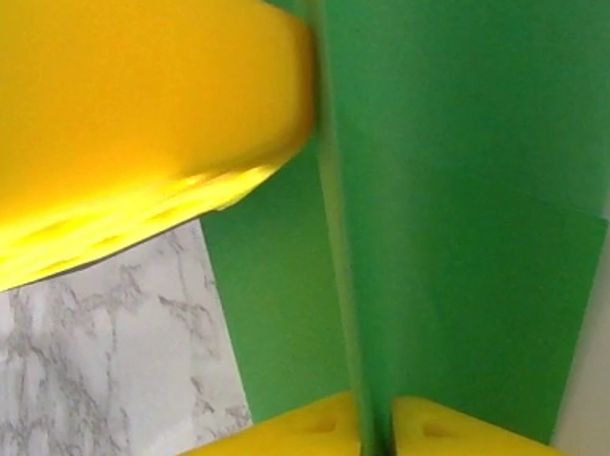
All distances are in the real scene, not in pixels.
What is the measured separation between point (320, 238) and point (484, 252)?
0.035 meters

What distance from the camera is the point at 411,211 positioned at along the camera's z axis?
103mm

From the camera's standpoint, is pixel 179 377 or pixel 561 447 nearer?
pixel 561 447

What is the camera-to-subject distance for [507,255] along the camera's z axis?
3.58 inches

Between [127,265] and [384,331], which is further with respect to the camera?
[127,265]

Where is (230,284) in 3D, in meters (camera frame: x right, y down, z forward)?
(-0.016, 0.012, 0.142)

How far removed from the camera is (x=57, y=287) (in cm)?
24.0

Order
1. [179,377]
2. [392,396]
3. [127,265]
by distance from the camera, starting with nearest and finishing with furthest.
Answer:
[392,396]
[179,377]
[127,265]

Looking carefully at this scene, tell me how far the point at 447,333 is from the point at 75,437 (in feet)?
0.518

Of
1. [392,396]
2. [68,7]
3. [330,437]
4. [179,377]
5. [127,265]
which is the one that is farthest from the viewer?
[127,265]

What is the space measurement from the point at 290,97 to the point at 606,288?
0.158 ft

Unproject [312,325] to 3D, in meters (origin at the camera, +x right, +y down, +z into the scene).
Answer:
(0.002, 0.018, 0.121)

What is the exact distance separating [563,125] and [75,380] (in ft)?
0.605

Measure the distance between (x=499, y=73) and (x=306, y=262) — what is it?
52mm

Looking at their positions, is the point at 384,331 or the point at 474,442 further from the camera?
the point at 384,331

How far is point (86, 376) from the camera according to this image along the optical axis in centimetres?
21.1

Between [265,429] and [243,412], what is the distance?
6.4 centimetres

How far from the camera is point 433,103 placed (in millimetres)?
101

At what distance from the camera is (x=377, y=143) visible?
0.356ft

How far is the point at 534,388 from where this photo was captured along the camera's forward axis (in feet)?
0.283

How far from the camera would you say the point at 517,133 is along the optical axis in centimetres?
9.1

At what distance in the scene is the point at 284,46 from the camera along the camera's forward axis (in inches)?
2.69

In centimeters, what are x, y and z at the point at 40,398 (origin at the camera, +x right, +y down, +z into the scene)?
(-9.5, 6.1, 24.2)
